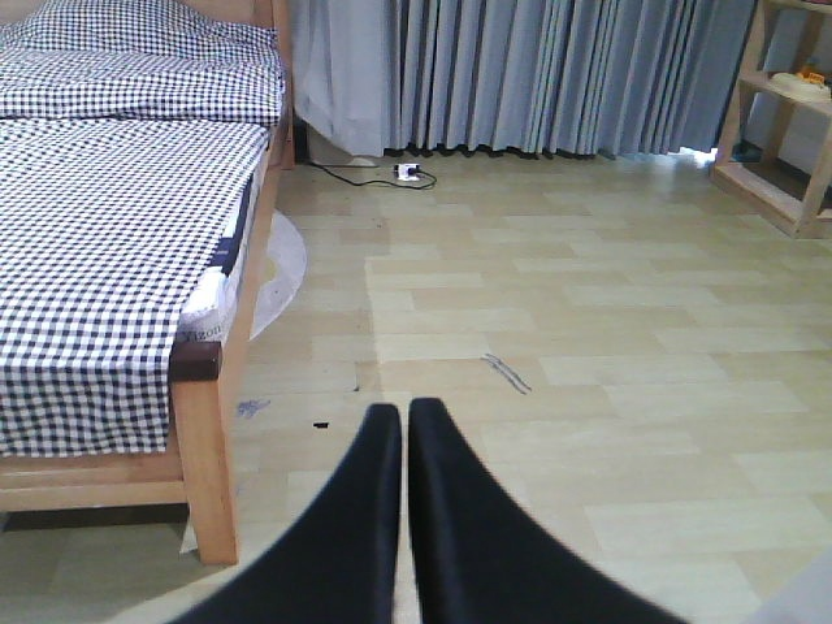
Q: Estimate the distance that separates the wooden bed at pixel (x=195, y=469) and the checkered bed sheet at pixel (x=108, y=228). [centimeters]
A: 47.7
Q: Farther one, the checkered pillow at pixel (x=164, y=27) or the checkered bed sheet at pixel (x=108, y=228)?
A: checkered pillow
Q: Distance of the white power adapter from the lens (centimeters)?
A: 291.6
